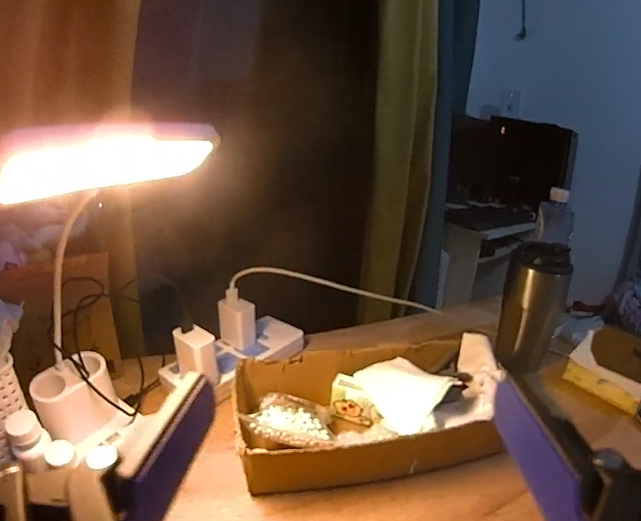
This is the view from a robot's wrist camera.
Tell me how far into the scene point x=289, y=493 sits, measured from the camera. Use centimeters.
28.8 centimeters from the camera.
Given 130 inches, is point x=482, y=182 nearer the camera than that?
yes
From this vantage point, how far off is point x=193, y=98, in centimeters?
Approximately 71.9 centimeters.
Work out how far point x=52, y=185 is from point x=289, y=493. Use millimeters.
About 293 millimeters apart.
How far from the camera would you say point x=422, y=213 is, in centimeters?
105.7 centimeters, roughly.
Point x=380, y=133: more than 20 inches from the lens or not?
yes
